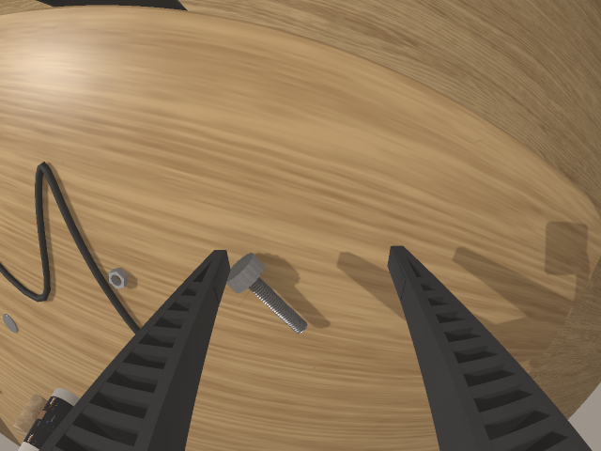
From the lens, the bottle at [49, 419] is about 18 centimetres away.
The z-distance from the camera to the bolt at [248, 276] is 16 centimetres.
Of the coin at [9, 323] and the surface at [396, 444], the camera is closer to the coin at [9, 323].
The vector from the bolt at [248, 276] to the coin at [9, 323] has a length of 30 centimetres.
